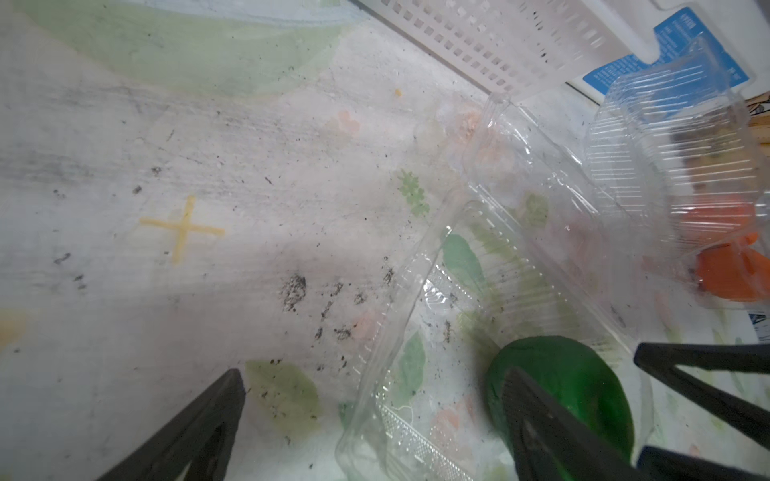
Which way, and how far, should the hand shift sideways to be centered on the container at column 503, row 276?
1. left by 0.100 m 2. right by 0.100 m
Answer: 2. right by 0.100 m
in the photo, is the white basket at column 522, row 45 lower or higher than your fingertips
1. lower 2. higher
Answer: 2. higher
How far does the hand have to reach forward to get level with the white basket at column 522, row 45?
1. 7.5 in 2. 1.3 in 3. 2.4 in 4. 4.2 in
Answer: 1. 7.5 in
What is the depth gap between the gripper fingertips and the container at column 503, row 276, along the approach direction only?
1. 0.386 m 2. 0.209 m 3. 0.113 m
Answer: 3. 0.113 m
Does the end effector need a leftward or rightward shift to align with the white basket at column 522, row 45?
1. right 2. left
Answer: 1. right
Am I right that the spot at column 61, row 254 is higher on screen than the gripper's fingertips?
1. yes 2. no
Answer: 1. yes
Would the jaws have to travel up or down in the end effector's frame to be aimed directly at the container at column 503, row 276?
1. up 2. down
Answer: 2. down
